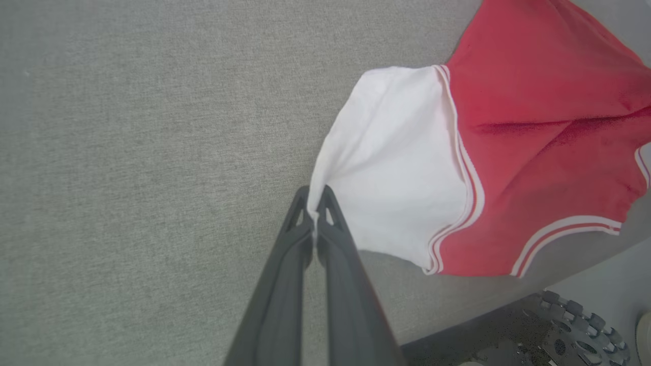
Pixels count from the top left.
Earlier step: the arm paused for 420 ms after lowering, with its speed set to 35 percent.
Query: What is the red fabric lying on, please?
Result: A grey surface
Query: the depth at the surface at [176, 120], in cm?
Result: 17.5 centimetres.
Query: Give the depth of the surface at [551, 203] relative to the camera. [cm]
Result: 21.6 centimetres.
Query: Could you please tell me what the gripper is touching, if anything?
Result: White part of a cloth item
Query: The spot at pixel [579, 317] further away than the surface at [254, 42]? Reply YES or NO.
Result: YES.
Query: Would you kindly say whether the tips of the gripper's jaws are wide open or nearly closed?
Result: Nearly closed
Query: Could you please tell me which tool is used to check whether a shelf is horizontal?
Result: A spirit level
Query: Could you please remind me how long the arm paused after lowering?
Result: 420 ms
